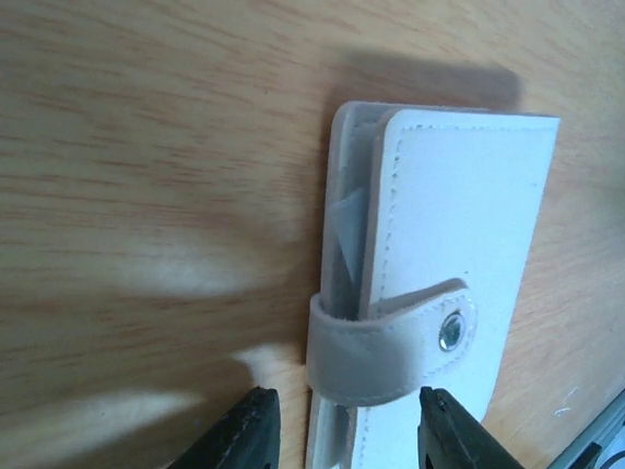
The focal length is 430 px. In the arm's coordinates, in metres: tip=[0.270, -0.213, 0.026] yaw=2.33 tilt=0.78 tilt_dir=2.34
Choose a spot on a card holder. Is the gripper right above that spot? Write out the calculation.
Card holder: pixel (435, 188)
Spot straight below the gripper: (349, 410)
Error right in the image ≈ 0.024 m
Error up in the image ≈ 0.047 m
Image right, in the arm's axes = (cos(yaw), sin(yaw)) = (cos(2.33), sin(2.33)) = (-0.688, 0.725)
Image up, in the arm's axes = (-sin(yaw), cos(yaw)) = (-0.725, -0.688)
Move = error right × image right + error up × image up = 0.024 × (-0.688, 0.725) + 0.047 × (-0.725, -0.688) = (-0.051, -0.015) m
Goal = tip + move = (0.270, -0.213) + (-0.051, -0.015) = (0.219, -0.228) m
Distance to move = √((-0.051)² + (-0.015)²) = 0.053 m
Lined up (within 0.02 m)? 0.053 ≥ 0.02, so no
